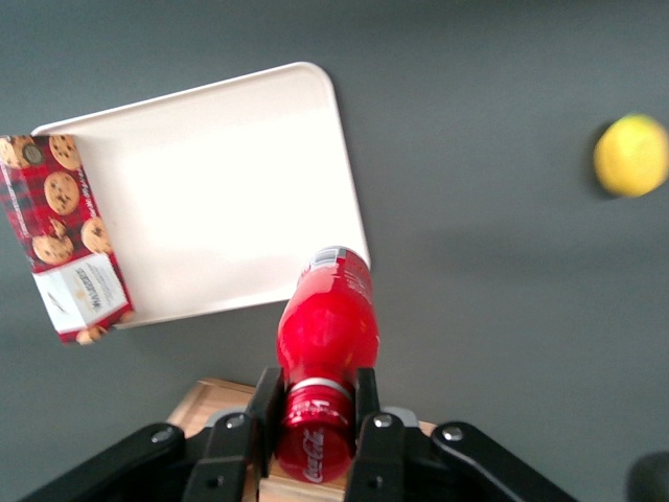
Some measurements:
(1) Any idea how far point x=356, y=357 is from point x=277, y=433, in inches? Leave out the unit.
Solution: 1.8
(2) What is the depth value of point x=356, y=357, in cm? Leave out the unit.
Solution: 16.4
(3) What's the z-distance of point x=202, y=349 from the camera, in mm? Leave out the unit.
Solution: 543
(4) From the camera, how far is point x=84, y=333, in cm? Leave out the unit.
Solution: 45.7
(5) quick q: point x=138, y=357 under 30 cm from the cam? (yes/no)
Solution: No
